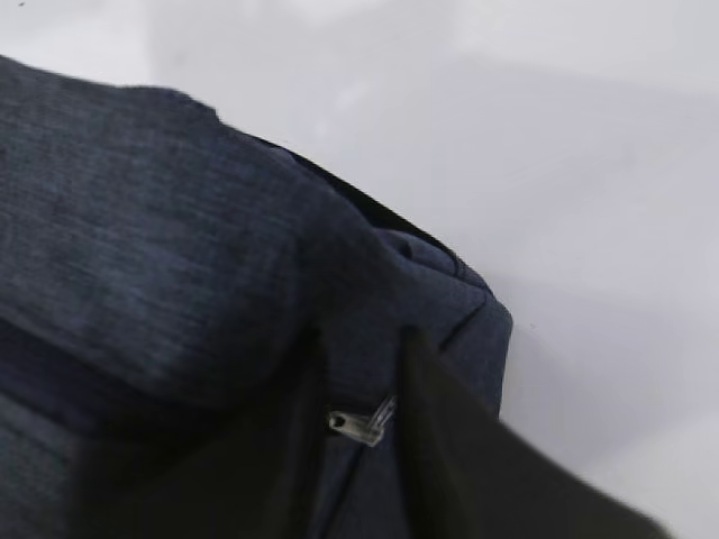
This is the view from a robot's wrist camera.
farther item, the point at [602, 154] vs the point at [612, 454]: The point at [602, 154]
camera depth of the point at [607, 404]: 0.229 meters
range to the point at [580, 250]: 0.252 meters
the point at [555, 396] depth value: 0.236 meters
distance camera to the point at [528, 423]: 0.237 meters
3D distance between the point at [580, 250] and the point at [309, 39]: 0.207 meters
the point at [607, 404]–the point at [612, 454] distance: 0.019 meters
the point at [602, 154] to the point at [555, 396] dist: 0.115 meters
